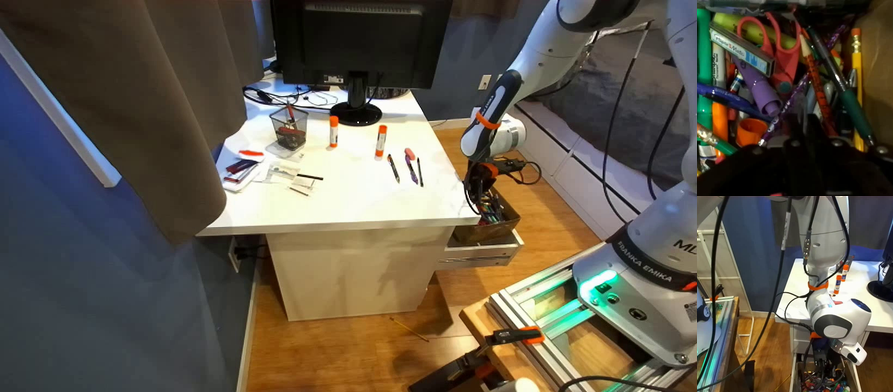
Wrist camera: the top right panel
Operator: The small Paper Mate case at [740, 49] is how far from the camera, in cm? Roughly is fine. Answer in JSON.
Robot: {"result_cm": 22}
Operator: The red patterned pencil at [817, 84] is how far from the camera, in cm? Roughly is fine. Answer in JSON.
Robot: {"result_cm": 23}
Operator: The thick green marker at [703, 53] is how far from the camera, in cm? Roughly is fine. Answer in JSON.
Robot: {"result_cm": 23}
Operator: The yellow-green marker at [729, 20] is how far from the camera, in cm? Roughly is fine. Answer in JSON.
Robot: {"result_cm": 22}
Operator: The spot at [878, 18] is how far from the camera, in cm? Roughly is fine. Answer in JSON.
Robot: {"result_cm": 21}
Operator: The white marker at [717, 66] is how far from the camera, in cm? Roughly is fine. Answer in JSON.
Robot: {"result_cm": 23}
